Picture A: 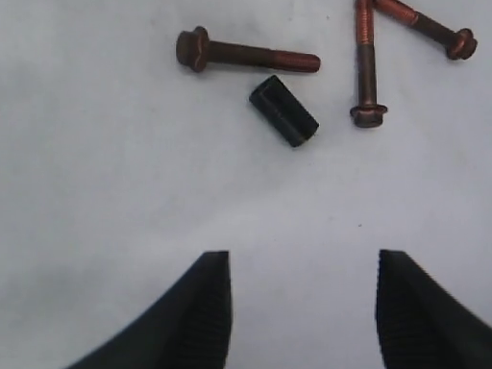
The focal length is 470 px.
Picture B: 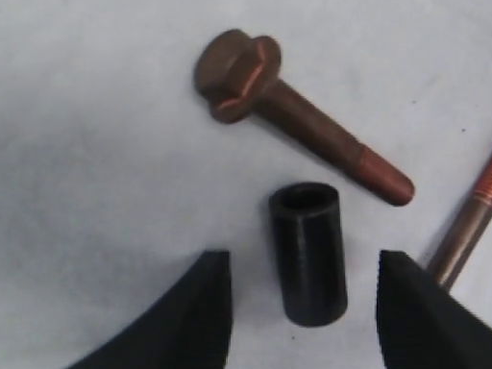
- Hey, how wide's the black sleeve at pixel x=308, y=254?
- about 1.6 cm
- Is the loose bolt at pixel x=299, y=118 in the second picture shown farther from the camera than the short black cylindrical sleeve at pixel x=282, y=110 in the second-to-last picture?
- no
